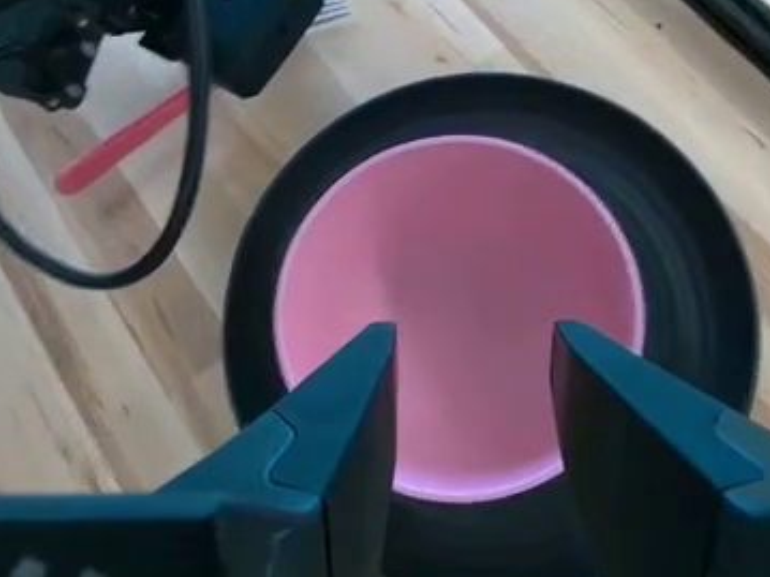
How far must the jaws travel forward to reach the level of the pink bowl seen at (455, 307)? 8.6 inches
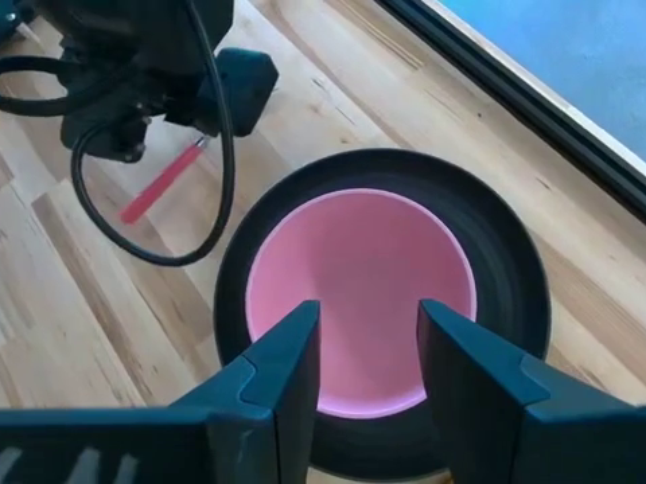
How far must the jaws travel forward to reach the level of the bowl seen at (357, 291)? 8.6 inches
